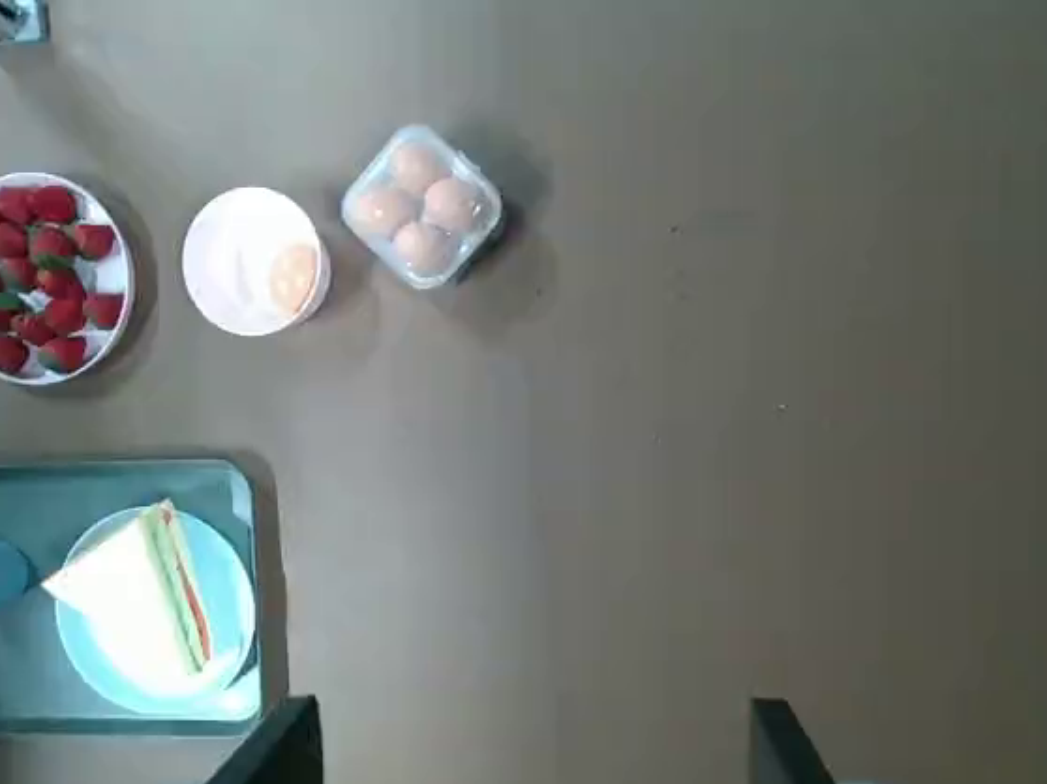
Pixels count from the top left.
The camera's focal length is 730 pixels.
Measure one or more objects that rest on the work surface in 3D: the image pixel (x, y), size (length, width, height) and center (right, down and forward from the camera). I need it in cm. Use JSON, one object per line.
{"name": "clear plastic egg carton", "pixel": [421, 205], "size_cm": [10.1, 10.0, 5.8], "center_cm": [-7.4, -14.2, 60.3]}

